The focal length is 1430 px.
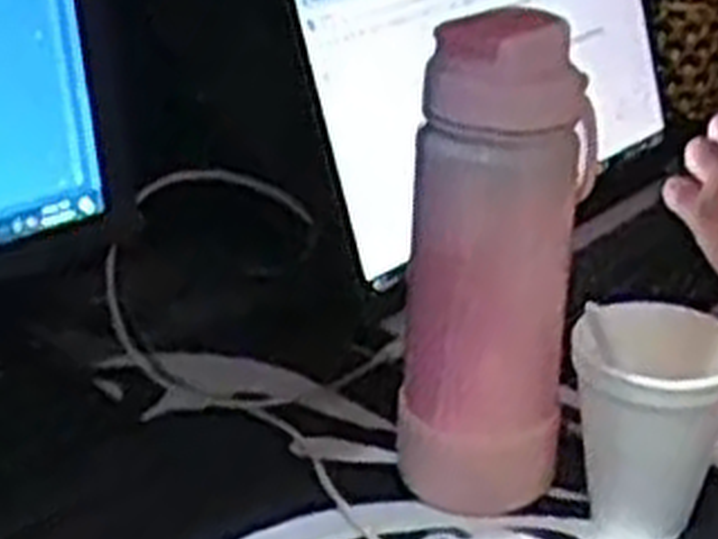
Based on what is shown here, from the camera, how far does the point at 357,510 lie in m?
0.67

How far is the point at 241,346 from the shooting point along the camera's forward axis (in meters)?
0.84

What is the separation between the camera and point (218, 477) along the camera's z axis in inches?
27.50

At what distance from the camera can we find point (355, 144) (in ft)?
3.90

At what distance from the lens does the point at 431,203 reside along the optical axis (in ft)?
2.06

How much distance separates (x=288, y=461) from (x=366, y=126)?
513 mm

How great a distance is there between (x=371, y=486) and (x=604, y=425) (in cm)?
12.4

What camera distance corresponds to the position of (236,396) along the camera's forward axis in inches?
29.75

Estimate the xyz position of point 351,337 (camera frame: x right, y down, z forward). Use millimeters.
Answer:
(-4, 39, 825)

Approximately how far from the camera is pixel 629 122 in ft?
3.49

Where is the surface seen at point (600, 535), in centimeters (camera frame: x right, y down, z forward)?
(11.3, 12.5, 66.7)

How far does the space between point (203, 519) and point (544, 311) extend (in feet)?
0.60

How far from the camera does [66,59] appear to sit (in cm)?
67.7

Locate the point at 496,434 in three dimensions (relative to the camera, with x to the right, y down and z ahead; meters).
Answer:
(0.065, 0.078, 0.676)

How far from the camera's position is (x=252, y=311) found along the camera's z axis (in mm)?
831

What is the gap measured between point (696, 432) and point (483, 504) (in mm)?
114

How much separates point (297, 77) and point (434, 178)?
0.16m
